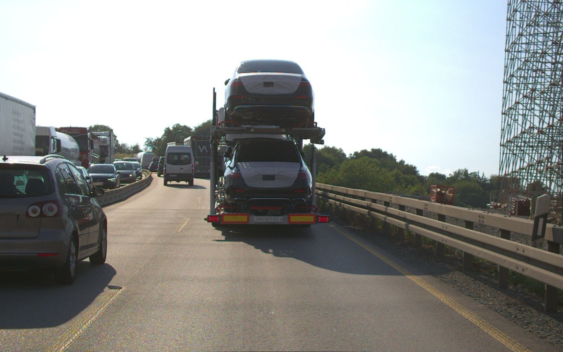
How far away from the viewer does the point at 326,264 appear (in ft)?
50.1

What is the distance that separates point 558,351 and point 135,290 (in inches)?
209

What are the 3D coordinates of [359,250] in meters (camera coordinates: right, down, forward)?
(1.41, 1.38, 17.84)

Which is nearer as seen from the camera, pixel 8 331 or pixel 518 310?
pixel 8 331

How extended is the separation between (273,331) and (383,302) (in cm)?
229

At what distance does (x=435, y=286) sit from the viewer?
12531 mm

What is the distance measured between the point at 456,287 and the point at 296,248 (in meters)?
6.01

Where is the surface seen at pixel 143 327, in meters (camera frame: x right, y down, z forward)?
(-1.25, 1.41, 9.20)

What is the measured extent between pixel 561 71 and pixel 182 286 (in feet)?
129

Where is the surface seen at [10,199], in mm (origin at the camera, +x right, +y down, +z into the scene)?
(-2991, 297, 11144)

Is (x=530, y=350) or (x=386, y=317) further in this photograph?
(x=386, y=317)

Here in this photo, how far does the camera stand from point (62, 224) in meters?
11.5

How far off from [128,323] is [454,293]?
14.3 ft

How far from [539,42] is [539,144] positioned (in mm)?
6286

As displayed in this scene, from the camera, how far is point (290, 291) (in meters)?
11.9

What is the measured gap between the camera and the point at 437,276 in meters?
13.8

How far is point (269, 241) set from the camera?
19694 millimetres

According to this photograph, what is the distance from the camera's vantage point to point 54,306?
10.4 meters

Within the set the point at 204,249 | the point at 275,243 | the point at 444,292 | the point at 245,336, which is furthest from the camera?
the point at 275,243

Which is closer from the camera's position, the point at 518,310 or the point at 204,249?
the point at 518,310

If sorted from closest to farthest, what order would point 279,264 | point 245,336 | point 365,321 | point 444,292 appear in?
1. point 245,336
2. point 365,321
3. point 444,292
4. point 279,264

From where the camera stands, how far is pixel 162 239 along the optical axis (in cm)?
1996

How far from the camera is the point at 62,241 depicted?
1124 cm
